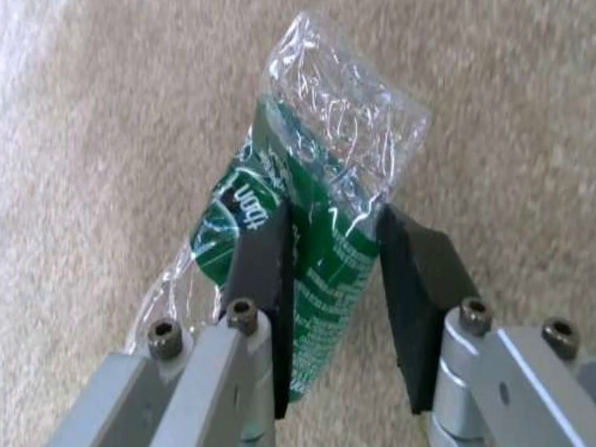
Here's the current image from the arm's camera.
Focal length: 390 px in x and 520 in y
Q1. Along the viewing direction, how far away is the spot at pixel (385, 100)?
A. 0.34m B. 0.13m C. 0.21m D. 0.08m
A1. B

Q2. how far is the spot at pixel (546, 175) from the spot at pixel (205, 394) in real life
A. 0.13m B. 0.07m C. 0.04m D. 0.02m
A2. A

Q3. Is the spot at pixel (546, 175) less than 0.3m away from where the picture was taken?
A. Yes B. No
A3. A

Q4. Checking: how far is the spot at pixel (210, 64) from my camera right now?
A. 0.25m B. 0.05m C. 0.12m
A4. A

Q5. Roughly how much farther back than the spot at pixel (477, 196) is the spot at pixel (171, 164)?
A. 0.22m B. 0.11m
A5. B

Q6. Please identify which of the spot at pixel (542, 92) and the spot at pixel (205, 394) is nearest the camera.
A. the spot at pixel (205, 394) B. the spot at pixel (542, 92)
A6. A

